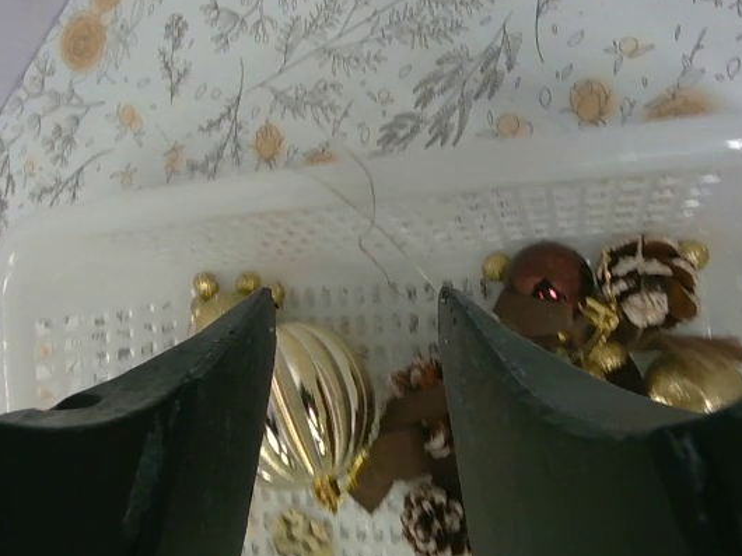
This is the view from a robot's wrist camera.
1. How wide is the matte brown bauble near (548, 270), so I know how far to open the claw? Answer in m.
Roughly 0.024 m
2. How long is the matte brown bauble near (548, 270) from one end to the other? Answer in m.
Roughly 0.034 m
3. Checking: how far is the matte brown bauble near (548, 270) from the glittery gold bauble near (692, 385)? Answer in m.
Roughly 0.069 m
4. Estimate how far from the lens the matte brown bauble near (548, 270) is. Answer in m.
Roughly 0.228 m
